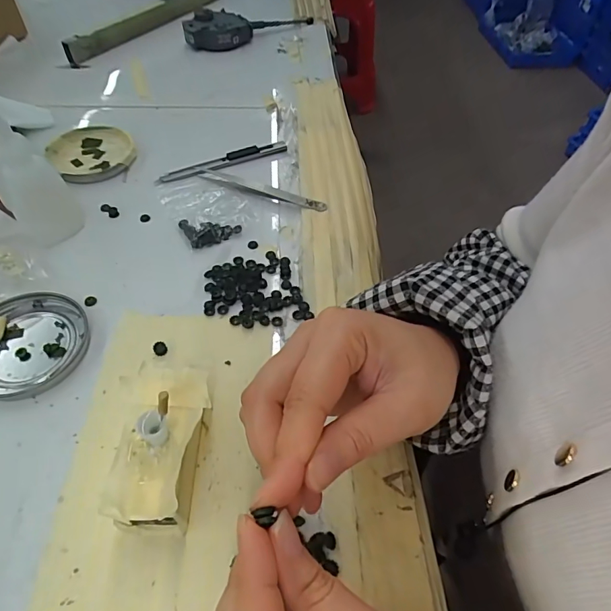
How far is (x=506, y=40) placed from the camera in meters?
2.377

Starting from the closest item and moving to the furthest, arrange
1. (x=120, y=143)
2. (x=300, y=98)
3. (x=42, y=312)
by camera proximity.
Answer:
(x=42, y=312) → (x=120, y=143) → (x=300, y=98)

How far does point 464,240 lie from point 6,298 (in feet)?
1.167

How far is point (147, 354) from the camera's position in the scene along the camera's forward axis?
0.958 ft

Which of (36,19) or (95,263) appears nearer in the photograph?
(95,263)

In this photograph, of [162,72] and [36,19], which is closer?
[162,72]

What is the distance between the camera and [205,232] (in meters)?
0.353

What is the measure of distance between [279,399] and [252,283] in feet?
0.510

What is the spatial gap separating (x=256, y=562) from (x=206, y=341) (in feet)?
0.586

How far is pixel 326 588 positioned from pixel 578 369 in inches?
5.45

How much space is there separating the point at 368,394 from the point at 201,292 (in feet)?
0.582

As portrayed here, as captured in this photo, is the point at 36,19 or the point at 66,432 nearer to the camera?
the point at 66,432

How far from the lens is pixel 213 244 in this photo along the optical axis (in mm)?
356

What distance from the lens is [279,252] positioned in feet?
1.165

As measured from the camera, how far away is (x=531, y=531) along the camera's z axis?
0.195 meters

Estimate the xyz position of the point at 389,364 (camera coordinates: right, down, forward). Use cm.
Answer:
(3.7, 2.6, 19.5)

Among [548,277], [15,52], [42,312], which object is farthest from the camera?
[15,52]

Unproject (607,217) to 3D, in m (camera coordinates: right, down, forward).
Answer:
(0.146, -0.042, 0.213)

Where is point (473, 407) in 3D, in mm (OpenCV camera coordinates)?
(86, 52, 224)

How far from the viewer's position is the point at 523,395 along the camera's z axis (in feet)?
0.706

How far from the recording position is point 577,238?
22.8 cm

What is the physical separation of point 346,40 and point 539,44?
1.087m

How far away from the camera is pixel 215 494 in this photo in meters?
0.242
